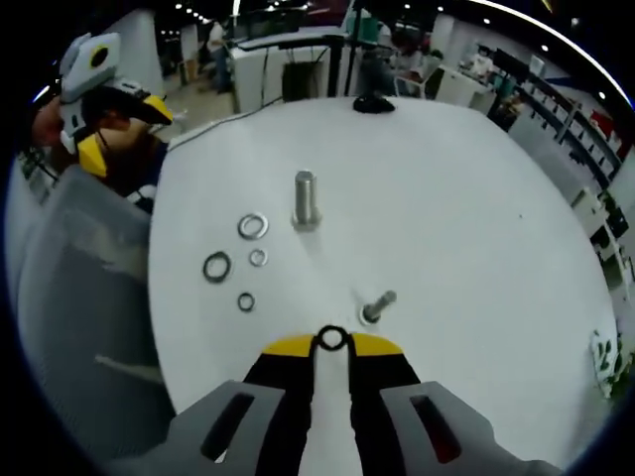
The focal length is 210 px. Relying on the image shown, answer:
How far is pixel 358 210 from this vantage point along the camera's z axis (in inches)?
9.76

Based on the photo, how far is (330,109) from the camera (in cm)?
40.7

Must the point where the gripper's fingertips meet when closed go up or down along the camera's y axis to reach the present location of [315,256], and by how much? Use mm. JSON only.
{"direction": "up", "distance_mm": 48}

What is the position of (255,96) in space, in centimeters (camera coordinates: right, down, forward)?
(-68.5, -146.5, 166.1)

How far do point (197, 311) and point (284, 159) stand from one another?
9.35 inches

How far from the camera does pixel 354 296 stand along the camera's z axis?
0.634 ft

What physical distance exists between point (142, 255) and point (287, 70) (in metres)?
2.088

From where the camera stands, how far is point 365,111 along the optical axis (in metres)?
0.400

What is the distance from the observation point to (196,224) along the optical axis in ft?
0.743

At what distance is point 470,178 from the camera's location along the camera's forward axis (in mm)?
312

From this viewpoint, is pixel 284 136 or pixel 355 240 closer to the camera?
pixel 355 240

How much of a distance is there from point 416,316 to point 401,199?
6.01 inches

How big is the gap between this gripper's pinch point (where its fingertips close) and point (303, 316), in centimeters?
5.9

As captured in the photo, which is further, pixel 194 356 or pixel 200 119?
pixel 200 119

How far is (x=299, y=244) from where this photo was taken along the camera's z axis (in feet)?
0.720

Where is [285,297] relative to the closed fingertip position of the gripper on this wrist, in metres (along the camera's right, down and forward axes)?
(-0.040, -0.011, 0.063)

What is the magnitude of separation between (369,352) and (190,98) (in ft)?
15.081

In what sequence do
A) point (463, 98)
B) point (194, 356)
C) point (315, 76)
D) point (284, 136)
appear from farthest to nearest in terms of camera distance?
point (463, 98) > point (315, 76) > point (284, 136) > point (194, 356)

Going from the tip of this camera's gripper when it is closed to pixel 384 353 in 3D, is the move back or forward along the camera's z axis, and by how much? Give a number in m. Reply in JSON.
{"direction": "back", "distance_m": 0.045}

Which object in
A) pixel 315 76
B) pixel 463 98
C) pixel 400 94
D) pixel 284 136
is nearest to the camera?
pixel 284 136

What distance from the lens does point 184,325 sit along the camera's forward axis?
0.537 feet

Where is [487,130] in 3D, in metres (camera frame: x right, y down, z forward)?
(0.592, -0.407, 0.507)

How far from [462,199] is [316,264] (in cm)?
25.3

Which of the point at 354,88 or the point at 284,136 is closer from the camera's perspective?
the point at 284,136

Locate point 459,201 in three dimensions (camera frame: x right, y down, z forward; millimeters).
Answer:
(210, -64, 273)

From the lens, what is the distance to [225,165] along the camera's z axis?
28.7 centimetres

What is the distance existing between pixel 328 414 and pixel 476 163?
50.7cm
